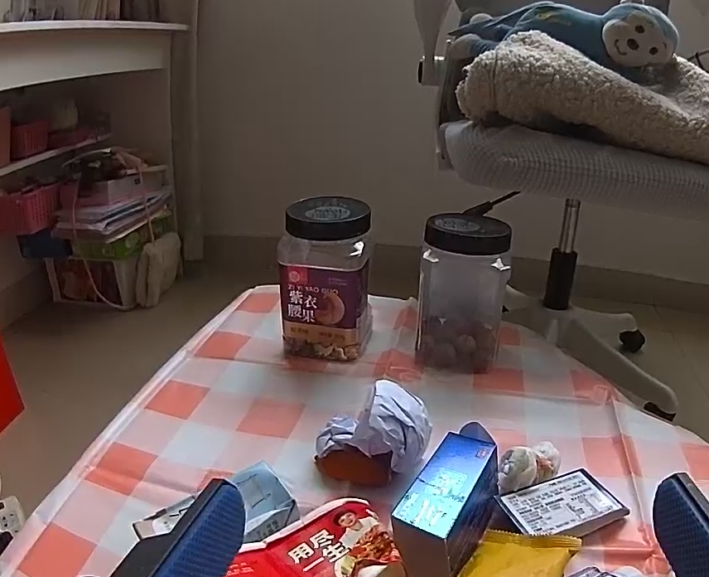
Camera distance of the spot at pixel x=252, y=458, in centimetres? Around 43.4 centimetres
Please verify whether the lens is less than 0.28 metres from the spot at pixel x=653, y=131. No
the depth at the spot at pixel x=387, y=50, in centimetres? Around 128.2 centimetres
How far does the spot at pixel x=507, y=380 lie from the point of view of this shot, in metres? Around 0.537 metres
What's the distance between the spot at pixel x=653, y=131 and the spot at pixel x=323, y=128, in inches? Around 38.9 inches
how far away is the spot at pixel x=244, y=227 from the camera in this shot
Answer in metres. Around 1.560 metres
